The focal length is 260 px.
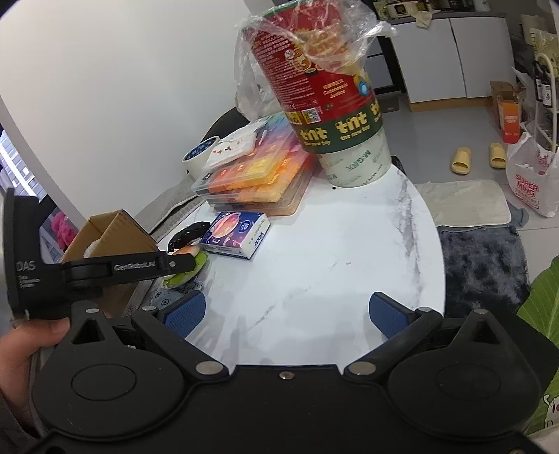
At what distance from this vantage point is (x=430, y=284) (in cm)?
16.6

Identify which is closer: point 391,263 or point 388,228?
point 391,263

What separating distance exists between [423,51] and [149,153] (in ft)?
6.031

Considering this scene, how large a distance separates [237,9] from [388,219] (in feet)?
2.680

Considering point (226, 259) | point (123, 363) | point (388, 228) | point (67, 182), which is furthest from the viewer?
point (67, 182)

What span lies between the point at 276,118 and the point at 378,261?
0.896 feet

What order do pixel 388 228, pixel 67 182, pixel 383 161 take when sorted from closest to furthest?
pixel 388 228 < pixel 383 161 < pixel 67 182

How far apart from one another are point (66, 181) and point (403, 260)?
859 mm

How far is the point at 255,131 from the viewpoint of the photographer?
348mm

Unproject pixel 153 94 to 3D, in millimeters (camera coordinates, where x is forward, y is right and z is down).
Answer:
(815, -518, -529)

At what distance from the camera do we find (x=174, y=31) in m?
0.678

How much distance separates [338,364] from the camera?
15.7cm

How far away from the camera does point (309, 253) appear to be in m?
0.242

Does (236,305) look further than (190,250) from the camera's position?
No

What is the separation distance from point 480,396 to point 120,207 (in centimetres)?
92.1

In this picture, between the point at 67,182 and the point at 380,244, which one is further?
the point at 67,182

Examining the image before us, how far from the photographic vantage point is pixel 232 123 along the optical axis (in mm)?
839

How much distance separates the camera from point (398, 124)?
172.0 centimetres

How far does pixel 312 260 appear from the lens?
0.235 meters

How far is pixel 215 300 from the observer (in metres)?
0.251

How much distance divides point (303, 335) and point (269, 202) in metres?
0.152

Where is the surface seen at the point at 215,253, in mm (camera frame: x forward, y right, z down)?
(304, -85, 28)

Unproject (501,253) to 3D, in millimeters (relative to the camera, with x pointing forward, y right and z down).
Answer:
(750, 833, 89)
